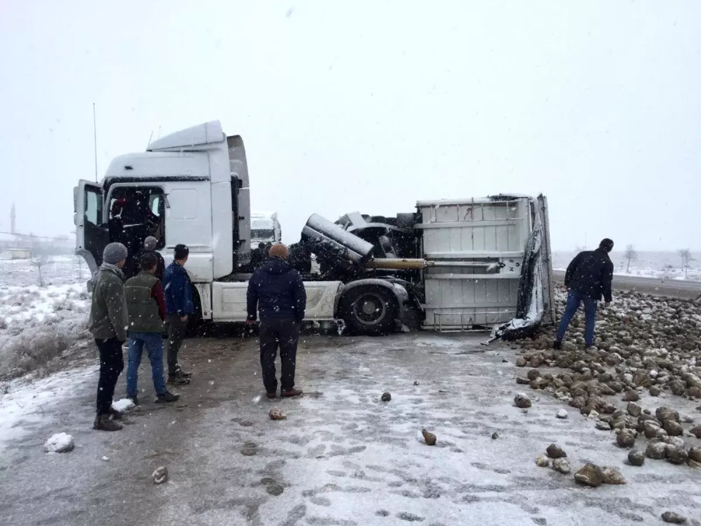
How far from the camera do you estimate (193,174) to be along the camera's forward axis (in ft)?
27.5

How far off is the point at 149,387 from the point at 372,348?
344 cm

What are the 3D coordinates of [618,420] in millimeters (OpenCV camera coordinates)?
(2291, 1343, 4282)

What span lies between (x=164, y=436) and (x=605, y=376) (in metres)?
4.62

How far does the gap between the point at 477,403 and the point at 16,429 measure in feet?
14.2

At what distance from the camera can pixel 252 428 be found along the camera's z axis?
4.41 metres

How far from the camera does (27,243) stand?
70478 millimetres

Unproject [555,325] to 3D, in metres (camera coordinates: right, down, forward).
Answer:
(3.75, 1.14, 9.17)

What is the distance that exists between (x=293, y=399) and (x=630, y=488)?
10.4ft

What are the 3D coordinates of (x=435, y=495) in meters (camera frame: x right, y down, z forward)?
(0.53, 1.46, 3.14)

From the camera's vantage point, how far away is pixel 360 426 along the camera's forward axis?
4.39 meters

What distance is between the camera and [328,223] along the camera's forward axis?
9.34 metres

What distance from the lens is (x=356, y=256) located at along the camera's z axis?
8.93 meters

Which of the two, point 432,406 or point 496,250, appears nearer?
point 432,406

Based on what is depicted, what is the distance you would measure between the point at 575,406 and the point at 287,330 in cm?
296

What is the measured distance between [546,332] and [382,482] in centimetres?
627

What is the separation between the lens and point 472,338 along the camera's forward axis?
29.0ft

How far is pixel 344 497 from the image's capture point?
3148mm

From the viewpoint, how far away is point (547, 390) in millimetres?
5419

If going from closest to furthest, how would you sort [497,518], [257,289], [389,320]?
[497,518]
[257,289]
[389,320]

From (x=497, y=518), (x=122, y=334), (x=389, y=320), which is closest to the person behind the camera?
(x=497, y=518)

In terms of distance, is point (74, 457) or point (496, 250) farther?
point (496, 250)

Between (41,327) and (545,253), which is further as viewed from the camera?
(41,327)
